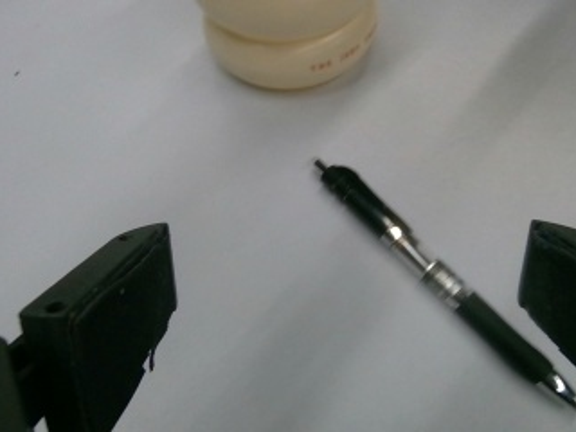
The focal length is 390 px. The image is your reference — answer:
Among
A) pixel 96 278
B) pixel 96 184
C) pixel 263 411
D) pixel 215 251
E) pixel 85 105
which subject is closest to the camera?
pixel 96 278

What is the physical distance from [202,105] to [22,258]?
121 millimetres

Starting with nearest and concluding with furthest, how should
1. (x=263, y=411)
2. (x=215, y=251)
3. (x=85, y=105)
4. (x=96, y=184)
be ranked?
(x=263, y=411)
(x=215, y=251)
(x=96, y=184)
(x=85, y=105)

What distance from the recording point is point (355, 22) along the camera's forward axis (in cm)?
20.4

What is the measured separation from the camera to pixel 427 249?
0.574ft

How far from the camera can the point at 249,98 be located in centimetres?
23.0

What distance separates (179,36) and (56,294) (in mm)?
239

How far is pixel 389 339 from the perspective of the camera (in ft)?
0.53

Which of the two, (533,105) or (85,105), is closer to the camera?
(533,105)

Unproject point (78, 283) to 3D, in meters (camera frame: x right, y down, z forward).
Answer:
(-0.035, 0.011, 0.067)

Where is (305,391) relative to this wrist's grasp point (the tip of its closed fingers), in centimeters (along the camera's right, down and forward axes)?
(-0.8, 6.2, 4.1)

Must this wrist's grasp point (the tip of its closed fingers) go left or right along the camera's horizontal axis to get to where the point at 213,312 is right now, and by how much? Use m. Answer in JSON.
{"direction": "left", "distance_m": 0.047}

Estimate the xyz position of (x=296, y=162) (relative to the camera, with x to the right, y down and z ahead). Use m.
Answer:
(0.005, -0.028, 0.206)

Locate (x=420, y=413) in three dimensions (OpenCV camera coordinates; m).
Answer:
(0.051, 0.075, 0.146)

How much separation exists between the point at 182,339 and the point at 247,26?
0.15 meters

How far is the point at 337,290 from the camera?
171mm

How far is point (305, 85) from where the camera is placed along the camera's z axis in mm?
219

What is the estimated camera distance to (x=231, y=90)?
0.23 m

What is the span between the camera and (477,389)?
0.485ft

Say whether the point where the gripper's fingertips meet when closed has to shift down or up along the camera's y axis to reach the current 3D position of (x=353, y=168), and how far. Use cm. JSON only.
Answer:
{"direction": "up", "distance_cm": 3.2}

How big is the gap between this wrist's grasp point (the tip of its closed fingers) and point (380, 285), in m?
0.07

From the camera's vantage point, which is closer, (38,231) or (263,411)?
(263,411)

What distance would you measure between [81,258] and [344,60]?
0.552 ft

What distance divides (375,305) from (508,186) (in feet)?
0.30

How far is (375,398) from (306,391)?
0.03m

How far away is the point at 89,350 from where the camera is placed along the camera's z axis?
0.06 m
